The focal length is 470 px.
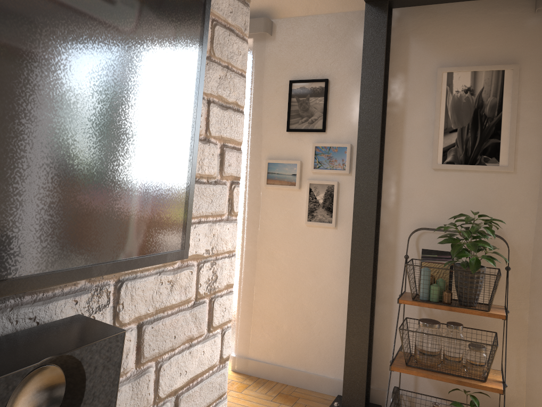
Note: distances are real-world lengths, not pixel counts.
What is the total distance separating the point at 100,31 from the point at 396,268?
8.35 ft

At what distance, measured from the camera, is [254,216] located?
3124mm

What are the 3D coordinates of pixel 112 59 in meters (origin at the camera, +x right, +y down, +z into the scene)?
(-0.17, -0.16, 0.50)

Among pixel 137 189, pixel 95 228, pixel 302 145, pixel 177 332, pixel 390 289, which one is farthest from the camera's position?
pixel 302 145

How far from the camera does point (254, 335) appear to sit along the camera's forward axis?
318 centimetres

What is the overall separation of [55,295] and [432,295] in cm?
216

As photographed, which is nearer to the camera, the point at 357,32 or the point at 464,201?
the point at 464,201

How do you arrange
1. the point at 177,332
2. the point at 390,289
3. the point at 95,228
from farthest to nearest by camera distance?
the point at 390,289 → the point at 177,332 → the point at 95,228

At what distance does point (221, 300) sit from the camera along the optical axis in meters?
0.91

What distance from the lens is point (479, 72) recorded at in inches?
101

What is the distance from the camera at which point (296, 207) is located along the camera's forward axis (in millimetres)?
3047

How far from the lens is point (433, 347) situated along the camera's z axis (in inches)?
90.9

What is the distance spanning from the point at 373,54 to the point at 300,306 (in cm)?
161

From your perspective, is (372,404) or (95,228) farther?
(372,404)

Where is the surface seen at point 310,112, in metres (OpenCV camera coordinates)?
(0.25, -0.58, 2.99)

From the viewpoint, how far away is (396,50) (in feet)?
9.09

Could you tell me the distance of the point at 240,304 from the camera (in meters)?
3.14

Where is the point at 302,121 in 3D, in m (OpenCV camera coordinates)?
(0.20, -0.53, 3.01)

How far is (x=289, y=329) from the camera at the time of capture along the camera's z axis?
308cm

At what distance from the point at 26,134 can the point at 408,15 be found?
9.00 ft

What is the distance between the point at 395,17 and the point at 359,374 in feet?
6.84

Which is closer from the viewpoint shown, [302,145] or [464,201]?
[464,201]

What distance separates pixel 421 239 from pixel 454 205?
10.4 inches
